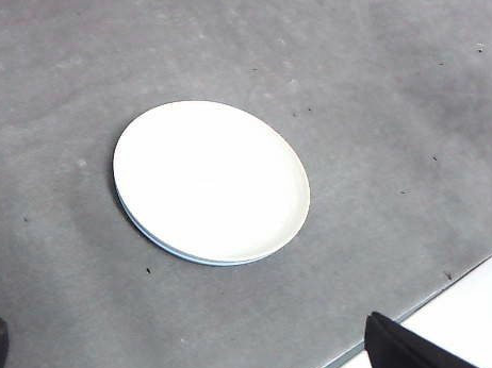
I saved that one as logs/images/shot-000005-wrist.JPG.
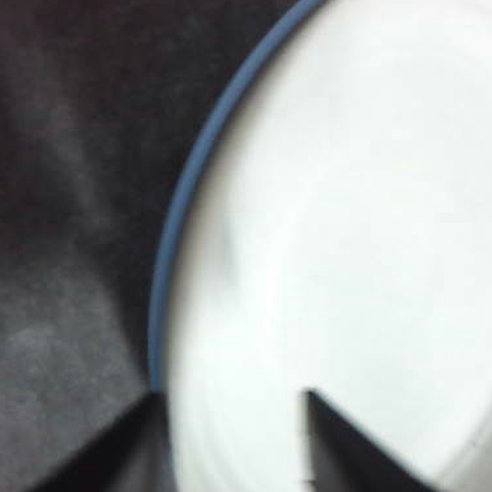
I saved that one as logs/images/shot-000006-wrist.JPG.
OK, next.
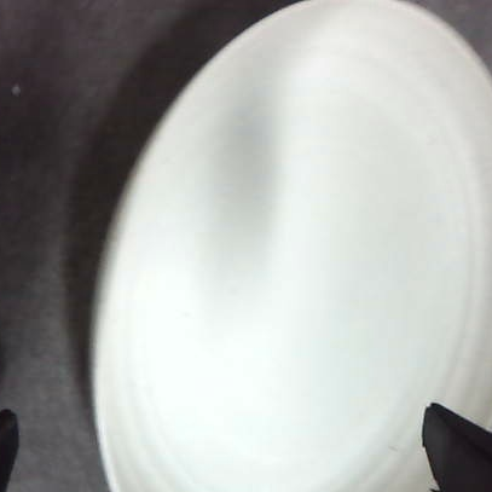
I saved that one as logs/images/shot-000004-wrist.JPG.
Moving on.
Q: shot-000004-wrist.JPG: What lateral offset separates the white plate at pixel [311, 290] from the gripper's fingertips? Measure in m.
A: right: 0.031 meters
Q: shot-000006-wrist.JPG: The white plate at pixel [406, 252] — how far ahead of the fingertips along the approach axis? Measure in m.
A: 0.068 meters
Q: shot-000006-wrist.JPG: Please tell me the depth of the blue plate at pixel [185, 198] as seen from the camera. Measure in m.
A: 0.145 meters
